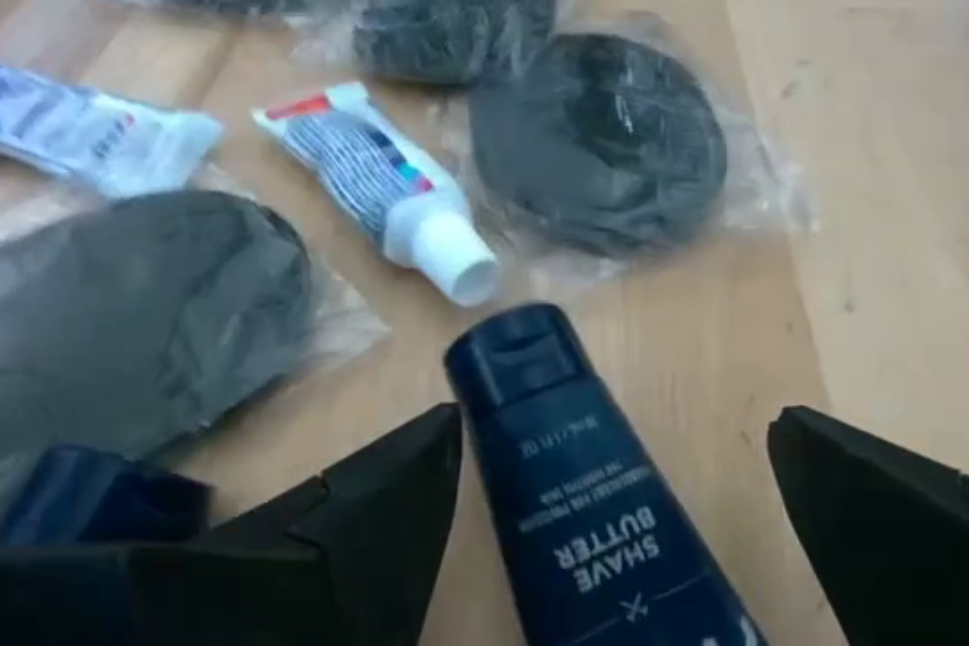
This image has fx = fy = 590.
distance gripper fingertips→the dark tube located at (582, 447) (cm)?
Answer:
0.9 cm in a straight line.
